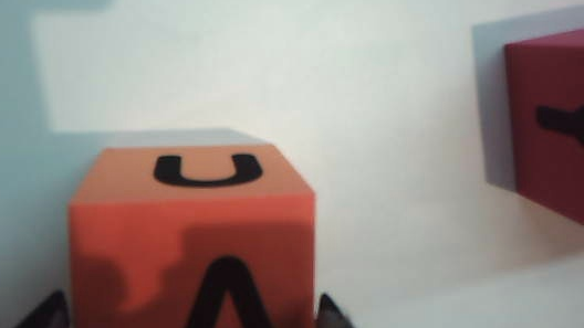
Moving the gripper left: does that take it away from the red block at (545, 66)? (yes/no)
yes
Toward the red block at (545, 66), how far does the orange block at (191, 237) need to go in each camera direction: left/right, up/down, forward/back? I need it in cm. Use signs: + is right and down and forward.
[+9.8, -4.1, +3.4]
